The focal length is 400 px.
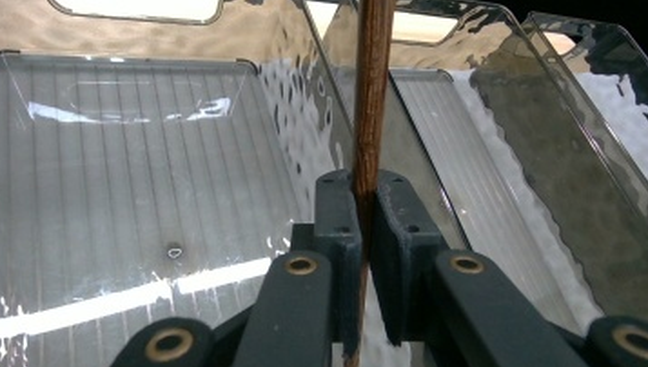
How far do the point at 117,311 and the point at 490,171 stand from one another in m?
0.282

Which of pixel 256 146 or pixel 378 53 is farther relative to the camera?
pixel 256 146

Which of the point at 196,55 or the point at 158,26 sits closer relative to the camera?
the point at 158,26

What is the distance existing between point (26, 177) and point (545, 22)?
39.6 centimetres

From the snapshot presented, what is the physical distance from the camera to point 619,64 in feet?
1.293

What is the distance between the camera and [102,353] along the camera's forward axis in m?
0.169

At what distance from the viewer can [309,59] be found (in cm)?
21.1

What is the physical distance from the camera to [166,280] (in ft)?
0.629

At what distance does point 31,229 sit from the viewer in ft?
0.591

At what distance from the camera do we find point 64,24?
212 millimetres

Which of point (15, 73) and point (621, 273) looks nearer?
point (15, 73)

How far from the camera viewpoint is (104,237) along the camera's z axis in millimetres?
190

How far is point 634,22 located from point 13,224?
1278 mm

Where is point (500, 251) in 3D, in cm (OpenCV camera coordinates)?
(12.8, 4.9, 28.6)

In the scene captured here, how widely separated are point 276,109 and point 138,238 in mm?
111

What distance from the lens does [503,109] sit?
33.2cm

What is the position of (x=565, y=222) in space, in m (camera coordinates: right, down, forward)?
(0.178, 0.029, 0.288)
